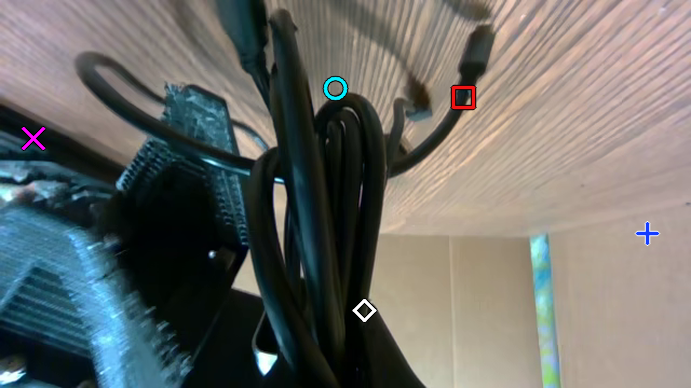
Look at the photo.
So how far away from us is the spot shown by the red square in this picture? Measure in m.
0.202 m
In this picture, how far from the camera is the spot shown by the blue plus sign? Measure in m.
0.571 m
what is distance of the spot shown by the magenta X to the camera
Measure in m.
0.278 m
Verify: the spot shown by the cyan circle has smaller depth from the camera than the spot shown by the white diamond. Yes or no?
no
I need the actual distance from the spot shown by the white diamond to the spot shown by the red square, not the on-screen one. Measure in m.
0.159 m
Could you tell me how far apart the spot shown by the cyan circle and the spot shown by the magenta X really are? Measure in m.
0.252 m
